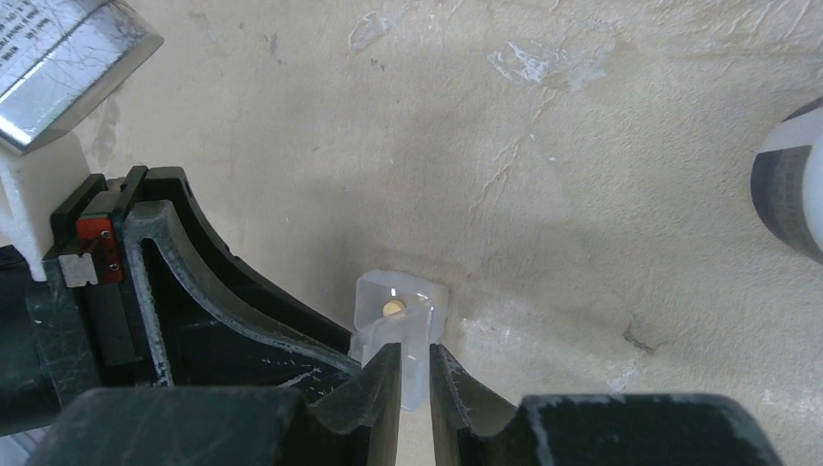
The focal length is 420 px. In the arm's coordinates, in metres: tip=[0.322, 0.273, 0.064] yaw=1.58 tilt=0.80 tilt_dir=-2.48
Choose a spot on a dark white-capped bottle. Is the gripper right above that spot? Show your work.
Dark white-capped bottle: at (787, 172)
Where the gripper would land: (474, 304)
Gap right in the picture ≈ 0.097 m
Gap up in the picture ≈ 0.057 m
Picture right, in the arm's axes = (cos(yaw), sin(yaw)) = (cos(1.58), sin(1.58)) = (-0.009, 1.000)
Picture up, in the arm's axes = (-sin(yaw), cos(yaw)) = (-1.000, -0.009)
Move = gap right × picture right + gap up × picture up = 0.097 × (-0.009, 1.000) + 0.057 × (-1.000, -0.009) = (-0.058, 0.096) m
New position = tip + move = (0.322, 0.273) + (-0.058, 0.096) = (0.264, 0.369) m
Length of the move = √((-0.058)² + 0.096²) = 0.112 m
Lined up (within 0.02 m)? 0.112 ≥ 0.02, so no
